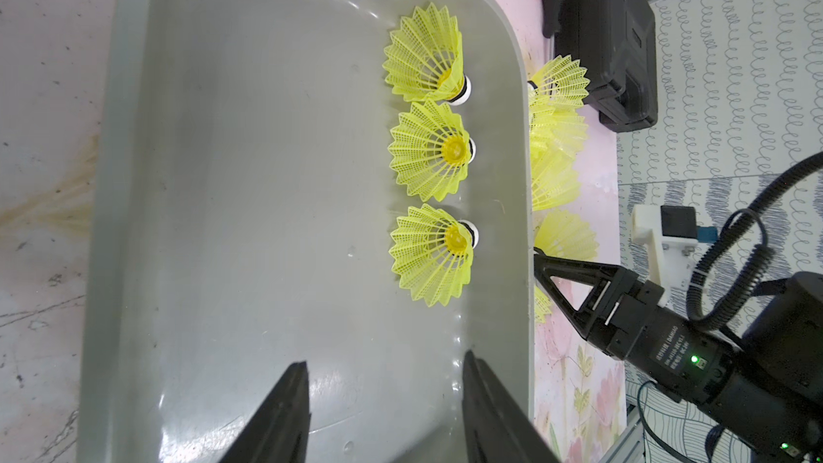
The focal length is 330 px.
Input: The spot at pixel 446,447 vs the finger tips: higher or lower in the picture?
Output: The spot at pixel 446,447 is lower in the picture.
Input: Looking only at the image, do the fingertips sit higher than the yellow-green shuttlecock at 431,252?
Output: No.
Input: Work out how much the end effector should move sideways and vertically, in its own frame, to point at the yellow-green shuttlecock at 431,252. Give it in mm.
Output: It's 34 mm to the right and 65 mm down in the gripper's frame.
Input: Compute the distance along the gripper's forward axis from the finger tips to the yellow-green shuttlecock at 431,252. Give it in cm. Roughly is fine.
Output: 15 cm or so.
